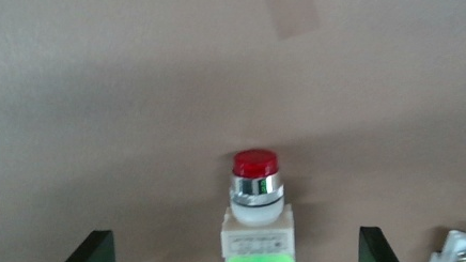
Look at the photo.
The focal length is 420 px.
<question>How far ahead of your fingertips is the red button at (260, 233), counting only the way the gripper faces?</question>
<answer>It's 0.042 metres.</answer>
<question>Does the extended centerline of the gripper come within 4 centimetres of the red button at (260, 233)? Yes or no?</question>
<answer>yes</answer>
